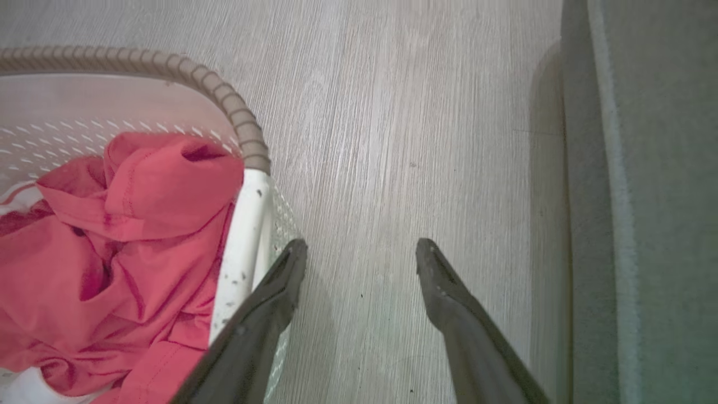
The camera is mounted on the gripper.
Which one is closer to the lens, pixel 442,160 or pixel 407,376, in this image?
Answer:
Pixel 407,376
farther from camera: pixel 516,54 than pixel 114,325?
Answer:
Yes
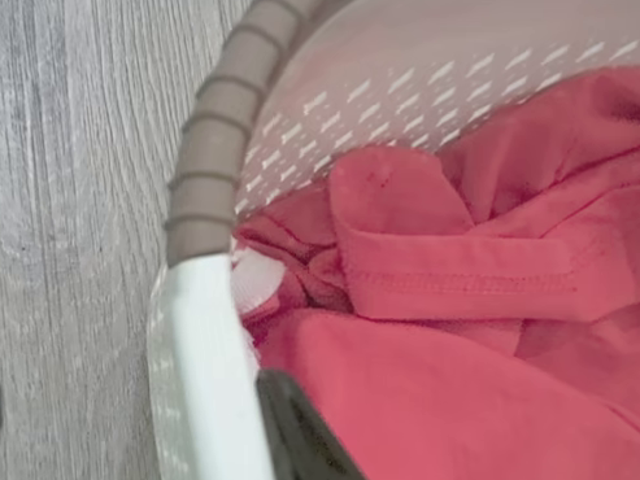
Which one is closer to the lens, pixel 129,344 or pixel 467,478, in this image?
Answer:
Pixel 467,478
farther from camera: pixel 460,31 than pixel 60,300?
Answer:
No
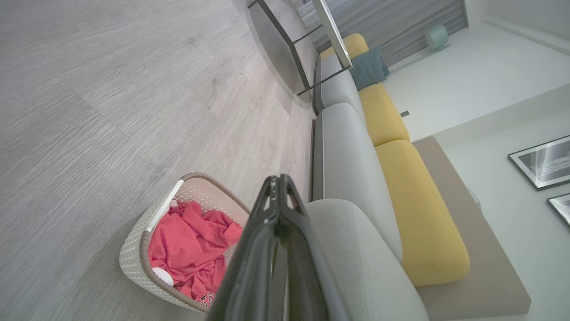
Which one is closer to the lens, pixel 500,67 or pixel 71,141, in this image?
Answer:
Pixel 71,141
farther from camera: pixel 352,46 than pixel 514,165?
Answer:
Yes
